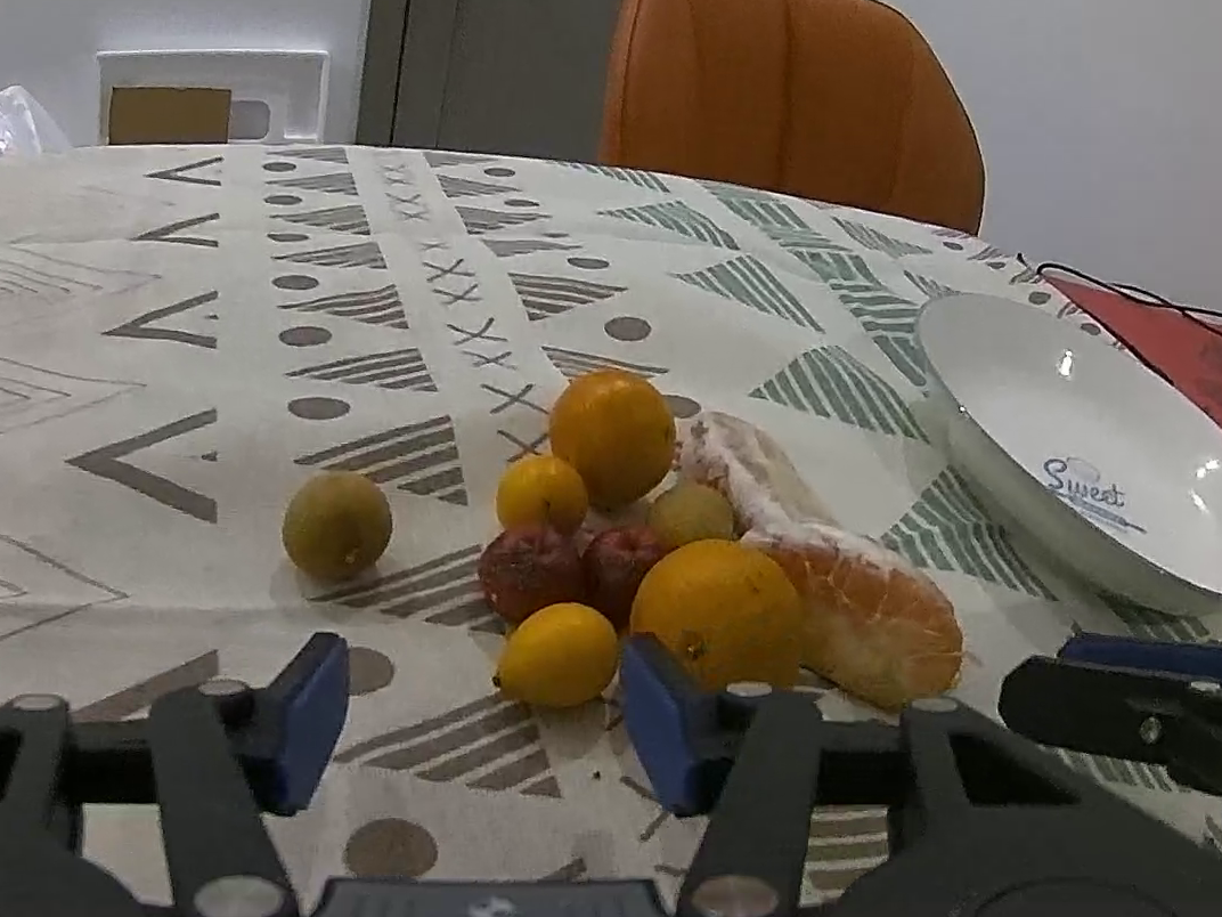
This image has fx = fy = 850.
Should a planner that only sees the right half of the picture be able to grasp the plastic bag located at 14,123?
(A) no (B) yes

A

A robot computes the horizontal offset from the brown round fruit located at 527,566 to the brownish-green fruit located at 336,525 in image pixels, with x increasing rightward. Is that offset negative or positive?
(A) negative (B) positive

A

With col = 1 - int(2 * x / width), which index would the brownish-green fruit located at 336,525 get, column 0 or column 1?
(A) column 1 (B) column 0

A

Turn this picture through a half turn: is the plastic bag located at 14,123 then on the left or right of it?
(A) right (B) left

A

